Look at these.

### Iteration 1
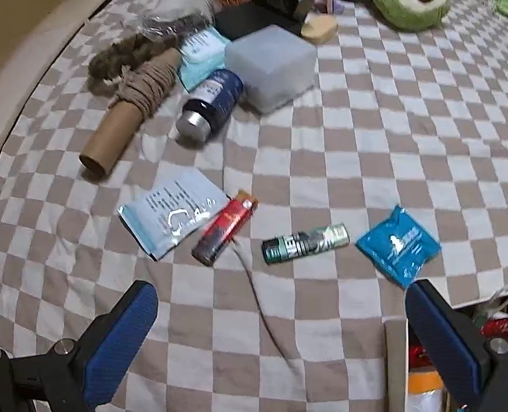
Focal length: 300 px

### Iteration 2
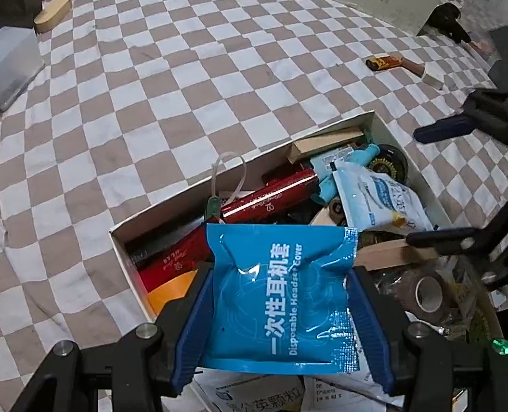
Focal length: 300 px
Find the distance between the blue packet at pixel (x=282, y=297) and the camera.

Around 10.8 centimetres.

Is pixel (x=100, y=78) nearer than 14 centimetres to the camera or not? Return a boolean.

False

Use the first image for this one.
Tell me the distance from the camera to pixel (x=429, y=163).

Around 31.0 centimetres.

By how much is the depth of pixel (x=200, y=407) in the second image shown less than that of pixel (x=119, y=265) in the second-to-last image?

7.6 centimetres.

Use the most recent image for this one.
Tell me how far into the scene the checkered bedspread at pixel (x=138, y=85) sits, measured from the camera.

Around 31.3 centimetres.

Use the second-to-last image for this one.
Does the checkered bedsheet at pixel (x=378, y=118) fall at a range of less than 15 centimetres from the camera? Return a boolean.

False

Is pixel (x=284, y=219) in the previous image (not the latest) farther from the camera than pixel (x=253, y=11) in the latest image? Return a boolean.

False

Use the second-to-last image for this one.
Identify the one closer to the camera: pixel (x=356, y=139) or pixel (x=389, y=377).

Pixel (x=389, y=377).

